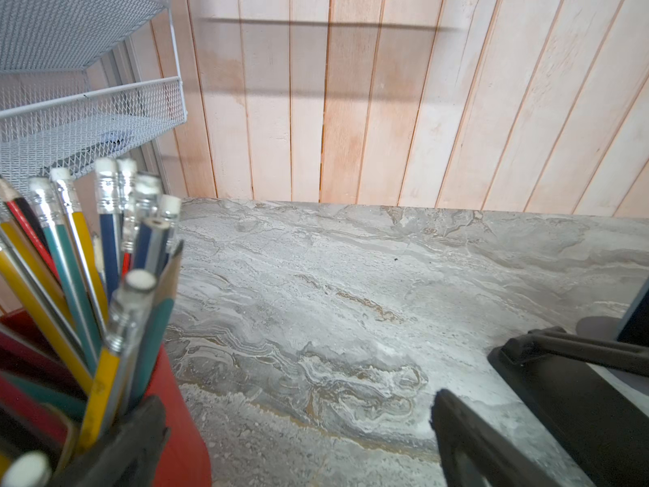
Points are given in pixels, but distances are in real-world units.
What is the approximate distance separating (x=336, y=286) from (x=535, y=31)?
0.402m

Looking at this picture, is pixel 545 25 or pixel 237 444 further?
pixel 545 25

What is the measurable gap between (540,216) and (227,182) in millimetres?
518

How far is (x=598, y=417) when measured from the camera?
0.216 m

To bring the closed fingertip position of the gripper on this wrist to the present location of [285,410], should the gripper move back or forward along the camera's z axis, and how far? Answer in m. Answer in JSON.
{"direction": "forward", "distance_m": 0.108}

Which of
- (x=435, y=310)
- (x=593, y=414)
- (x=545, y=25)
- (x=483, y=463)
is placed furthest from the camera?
(x=545, y=25)

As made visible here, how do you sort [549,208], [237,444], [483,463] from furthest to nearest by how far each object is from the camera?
[549,208]
[237,444]
[483,463]

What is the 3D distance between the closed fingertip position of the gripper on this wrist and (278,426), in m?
0.123

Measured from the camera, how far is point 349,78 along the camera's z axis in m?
0.406

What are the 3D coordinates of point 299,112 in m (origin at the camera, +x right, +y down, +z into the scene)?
(-0.040, -0.188, 0.425)

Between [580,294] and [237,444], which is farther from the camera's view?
[580,294]

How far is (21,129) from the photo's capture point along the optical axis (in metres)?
0.159

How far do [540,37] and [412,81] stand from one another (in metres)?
0.158

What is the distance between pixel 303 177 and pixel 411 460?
0.388 m

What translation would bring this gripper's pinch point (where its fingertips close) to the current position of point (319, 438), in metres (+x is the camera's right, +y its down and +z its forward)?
(0.006, 0.073, 0.095)

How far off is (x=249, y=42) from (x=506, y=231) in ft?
1.469

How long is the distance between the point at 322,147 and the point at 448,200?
0.235m

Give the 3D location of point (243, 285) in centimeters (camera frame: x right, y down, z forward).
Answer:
(-9.2, 4.5, 29.8)

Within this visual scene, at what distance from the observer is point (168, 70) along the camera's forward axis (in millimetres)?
391

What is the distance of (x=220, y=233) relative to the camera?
377 mm

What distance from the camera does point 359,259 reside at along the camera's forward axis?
35.0cm

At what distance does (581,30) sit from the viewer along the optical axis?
38.8 cm

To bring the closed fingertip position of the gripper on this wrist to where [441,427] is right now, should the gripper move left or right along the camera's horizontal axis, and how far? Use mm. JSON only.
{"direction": "right", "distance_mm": 48}

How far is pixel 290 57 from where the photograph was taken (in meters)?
0.390

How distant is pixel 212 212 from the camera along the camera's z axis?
0.422m

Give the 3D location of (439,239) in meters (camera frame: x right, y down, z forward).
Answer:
(0.158, -0.005, 0.400)

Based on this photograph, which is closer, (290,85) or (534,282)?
(534,282)
